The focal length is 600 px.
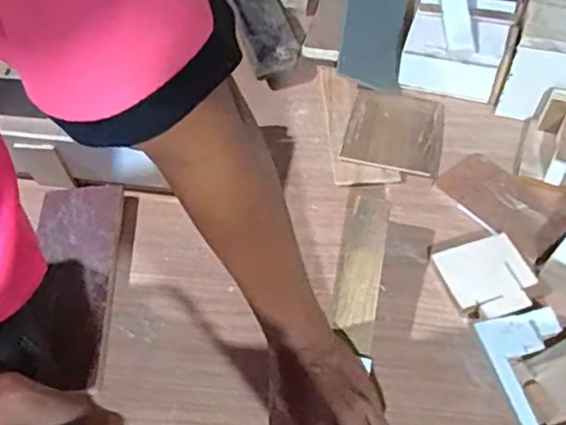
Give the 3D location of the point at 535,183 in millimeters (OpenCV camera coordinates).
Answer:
(272, -33, 674)

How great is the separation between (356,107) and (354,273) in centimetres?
25.8

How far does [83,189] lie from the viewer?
69.4 centimetres

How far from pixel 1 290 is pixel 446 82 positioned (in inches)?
22.90

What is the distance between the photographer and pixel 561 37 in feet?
2.188

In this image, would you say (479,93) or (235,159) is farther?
(479,93)

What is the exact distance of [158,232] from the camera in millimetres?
673

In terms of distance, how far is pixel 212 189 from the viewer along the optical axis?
33.9 centimetres

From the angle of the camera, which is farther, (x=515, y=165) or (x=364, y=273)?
(x=515, y=165)

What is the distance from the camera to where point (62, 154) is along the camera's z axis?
26.13 inches

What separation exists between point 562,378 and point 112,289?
433 mm

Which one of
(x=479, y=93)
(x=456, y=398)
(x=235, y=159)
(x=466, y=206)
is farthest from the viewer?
(x=479, y=93)

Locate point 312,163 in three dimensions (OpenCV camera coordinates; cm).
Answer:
(3.5, -6.0, 72.7)

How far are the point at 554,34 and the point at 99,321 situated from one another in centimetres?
57.2

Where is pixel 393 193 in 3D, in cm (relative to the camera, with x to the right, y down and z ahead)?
(12.3, -2.2, 68.7)

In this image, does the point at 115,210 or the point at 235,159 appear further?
the point at 115,210

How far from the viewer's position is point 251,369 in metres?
0.573

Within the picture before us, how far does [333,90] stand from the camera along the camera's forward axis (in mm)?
773

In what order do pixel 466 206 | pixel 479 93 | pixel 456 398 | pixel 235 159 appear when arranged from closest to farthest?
pixel 235 159, pixel 456 398, pixel 466 206, pixel 479 93

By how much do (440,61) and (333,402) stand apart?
44.0 cm

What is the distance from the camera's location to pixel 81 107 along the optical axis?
0.737ft

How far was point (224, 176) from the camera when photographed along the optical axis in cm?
33.7

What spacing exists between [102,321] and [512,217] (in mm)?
441
